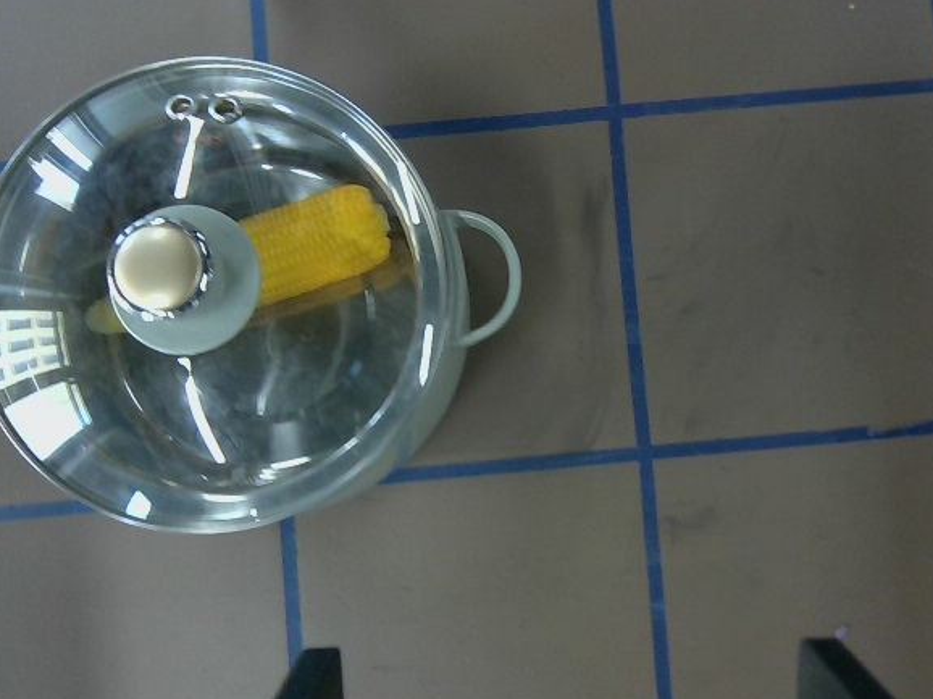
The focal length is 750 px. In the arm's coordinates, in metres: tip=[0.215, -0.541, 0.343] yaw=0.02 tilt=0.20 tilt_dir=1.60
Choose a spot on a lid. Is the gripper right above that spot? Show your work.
Lid: pixel (188, 373)
Spot straight below the gripper: (531, 524)
Error right in the picture ≈ -0.206 m
Error up in the picture ≈ 0.099 m
Picture right, in the arm's axes = (cos(yaw), sin(yaw)) = (cos(0.02), sin(0.02)) = (1.000, 0.020)
Picture up, in the arm's axes = (-sin(yaw), cos(yaw)) = (-0.020, 1.000)
Move = error right × picture right + error up × picture up = -0.206 × (1.000, 0.020) + 0.099 × (-0.020, 1.000) = (-0.208, 0.095) m
New position = tip + move = (0.215, -0.541) + (-0.208, 0.095) = (0.007, -0.446) m
Length of the move = √((-0.208)² + 0.095²) = 0.229 m
Lined up (within 0.02 m)? 0.229 ≥ 0.02, so no
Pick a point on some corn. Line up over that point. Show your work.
Corn: pixel (328, 238)
Spot straight below the gripper: (531, 524)
Error right in the picture ≈ -0.110 m
Error up in the picture ≈ 0.167 m
Picture right, in the arm's axes = (cos(yaw), sin(yaw)) = (cos(0.02), sin(0.02)) = (1.000, 0.020)
Picture up, in the arm's axes = (-sin(yaw), cos(yaw)) = (-0.020, 1.000)
Move = error right × picture right + error up × picture up = -0.110 × (1.000, 0.020) + 0.167 × (-0.020, 1.000) = (-0.113, 0.165) m
New position = tip + move = (0.215, -0.541) + (-0.113, 0.165) = (0.102, -0.376) m
Length of the move = √((-0.113)² + 0.165²) = 0.200 m
Lined up already (within 0.02 m)? 0.200 ≥ 0.02, so no
